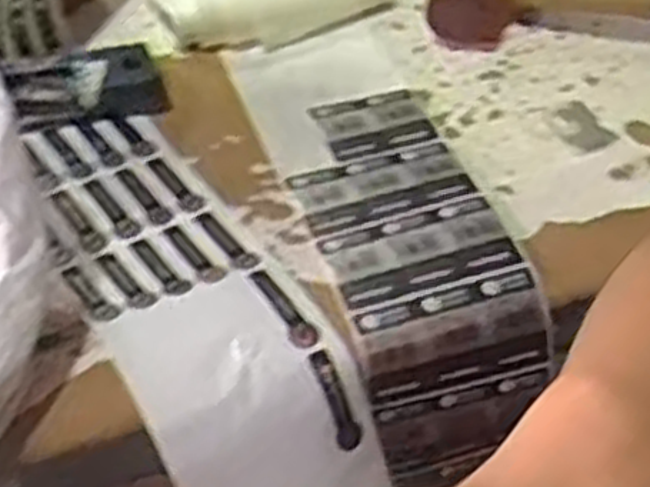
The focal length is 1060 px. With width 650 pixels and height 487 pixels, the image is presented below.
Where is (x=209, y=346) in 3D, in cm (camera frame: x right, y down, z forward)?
(-5.5, 4.9, 50.7)

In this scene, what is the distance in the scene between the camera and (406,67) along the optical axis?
673 millimetres

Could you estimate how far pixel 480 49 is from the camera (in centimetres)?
70.5

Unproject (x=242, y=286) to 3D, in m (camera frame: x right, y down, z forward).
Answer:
(-0.041, 0.022, 0.535)

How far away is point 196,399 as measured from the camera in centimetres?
48.9

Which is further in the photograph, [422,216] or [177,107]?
[177,107]

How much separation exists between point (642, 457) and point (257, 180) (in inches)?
16.55

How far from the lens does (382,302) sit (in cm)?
53.0

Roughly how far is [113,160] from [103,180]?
0.74 inches

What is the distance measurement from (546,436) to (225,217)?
0.392 meters

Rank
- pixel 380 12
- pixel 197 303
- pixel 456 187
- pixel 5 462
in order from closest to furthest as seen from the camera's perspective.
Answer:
pixel 5 462
pixel 197 303
pixel 456 187
pixel 380 12

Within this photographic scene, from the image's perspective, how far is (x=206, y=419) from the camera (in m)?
0.487

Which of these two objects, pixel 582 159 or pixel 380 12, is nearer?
pixel 582 159

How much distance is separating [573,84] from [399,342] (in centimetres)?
24.5

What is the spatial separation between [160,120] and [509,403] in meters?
0.268

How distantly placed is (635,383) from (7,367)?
0.313 metres

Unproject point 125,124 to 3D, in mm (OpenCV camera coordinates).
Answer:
(-118, -70, 643)

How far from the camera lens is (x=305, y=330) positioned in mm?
519

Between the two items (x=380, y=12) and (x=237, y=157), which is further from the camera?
(x=380, y=12)

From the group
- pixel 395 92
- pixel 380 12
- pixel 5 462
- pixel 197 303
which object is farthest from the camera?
pixel 380 12

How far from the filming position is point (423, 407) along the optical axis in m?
0.542

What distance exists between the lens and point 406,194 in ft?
1.920

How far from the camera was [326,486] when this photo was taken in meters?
0.512
